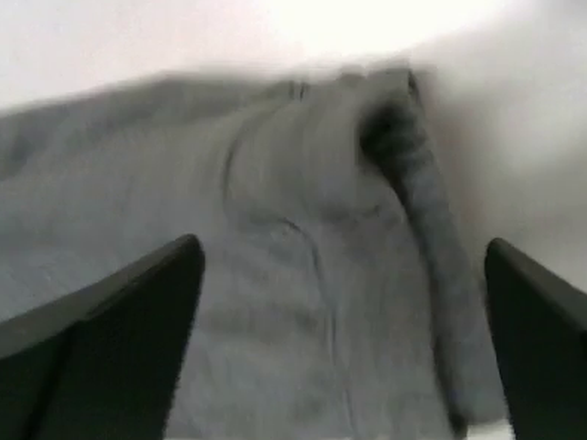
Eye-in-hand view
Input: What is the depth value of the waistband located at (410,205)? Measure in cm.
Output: about 21.9 cm
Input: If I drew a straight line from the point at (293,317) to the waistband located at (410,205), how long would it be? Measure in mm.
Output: about 75 mm
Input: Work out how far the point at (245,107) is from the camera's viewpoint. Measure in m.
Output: about 0.262 m
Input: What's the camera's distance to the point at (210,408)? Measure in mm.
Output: about 296 mm
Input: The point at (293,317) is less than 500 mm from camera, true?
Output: yep
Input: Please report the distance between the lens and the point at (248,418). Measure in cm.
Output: about 28.7 cm
